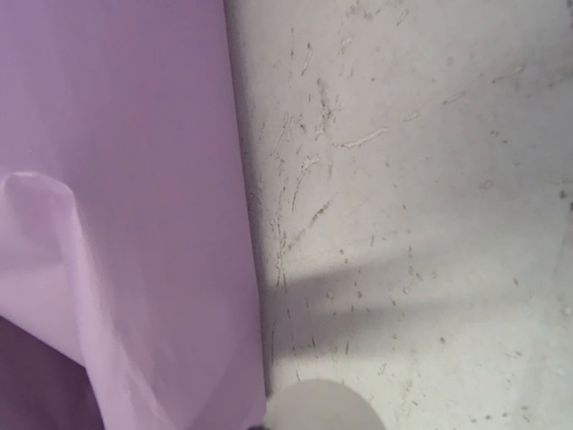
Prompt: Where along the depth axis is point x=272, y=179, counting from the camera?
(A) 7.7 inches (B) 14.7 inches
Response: A

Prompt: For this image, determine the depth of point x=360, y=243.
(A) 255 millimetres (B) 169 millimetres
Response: B

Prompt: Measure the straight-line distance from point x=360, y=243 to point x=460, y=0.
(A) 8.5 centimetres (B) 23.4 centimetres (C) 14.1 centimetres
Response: A

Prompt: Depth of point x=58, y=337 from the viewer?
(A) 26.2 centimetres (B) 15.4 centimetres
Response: B

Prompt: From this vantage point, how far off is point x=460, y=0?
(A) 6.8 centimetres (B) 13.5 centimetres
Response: B

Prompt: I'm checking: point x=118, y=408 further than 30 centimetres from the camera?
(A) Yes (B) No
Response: B

